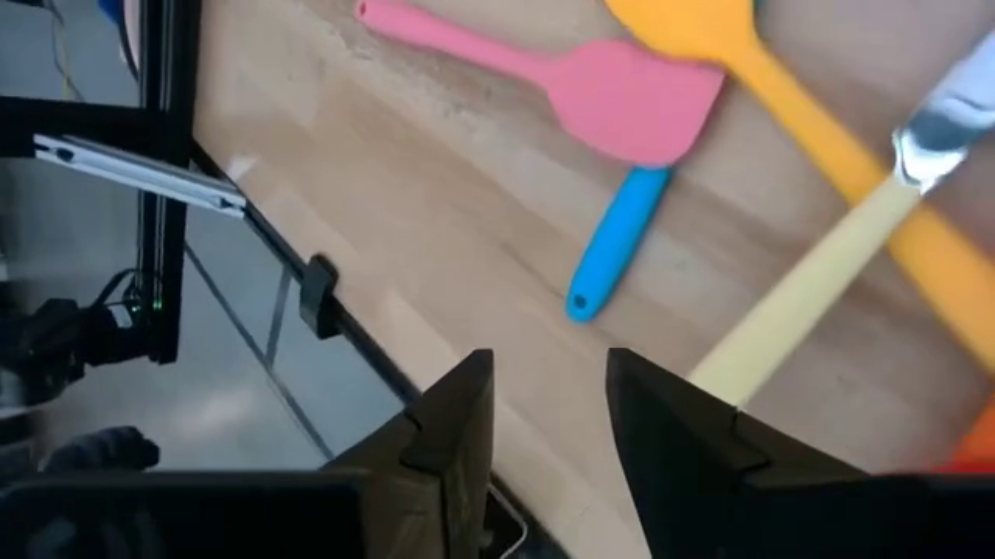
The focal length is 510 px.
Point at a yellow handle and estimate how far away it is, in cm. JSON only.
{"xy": [952, 270], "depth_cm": 13.9}
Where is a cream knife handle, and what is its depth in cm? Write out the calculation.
Location: (754, 348)
Edges: (789, 272), (827, 308)
Size in the image = √((827 - 789)² + (308 - 272)²) = 52 px
Real size ≈ 1.5 cm
Depth = focal length · real size / size in the image = 510 · 1.5 / 52 = 14.7 cm
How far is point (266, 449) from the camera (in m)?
2.420
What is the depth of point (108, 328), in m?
0.537
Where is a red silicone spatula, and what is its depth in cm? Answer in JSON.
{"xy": [630, 98], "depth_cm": 18.6}
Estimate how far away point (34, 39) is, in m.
3.644
